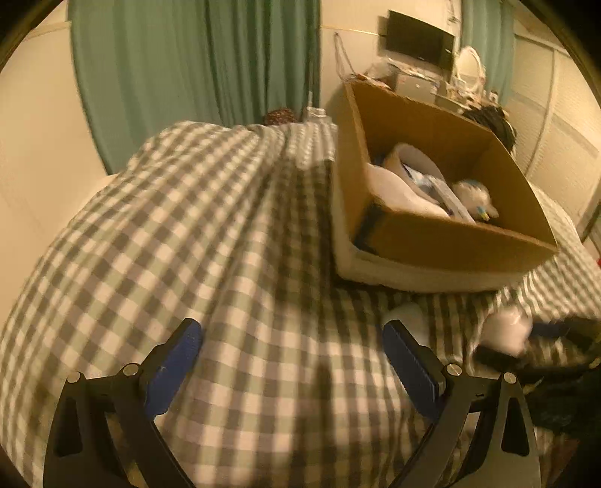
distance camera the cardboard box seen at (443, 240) Roughly 118mm.
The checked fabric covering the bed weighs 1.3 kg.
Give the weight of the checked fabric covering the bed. 1.3 kg
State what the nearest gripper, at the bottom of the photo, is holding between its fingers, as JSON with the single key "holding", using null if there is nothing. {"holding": null}
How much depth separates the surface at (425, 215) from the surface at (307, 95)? Roughly 1583mm.
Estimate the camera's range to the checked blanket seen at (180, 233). Roughly 145mm.
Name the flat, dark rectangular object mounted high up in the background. A screen
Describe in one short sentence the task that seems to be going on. Items are being moved into or out of a cardboard box on a bed.
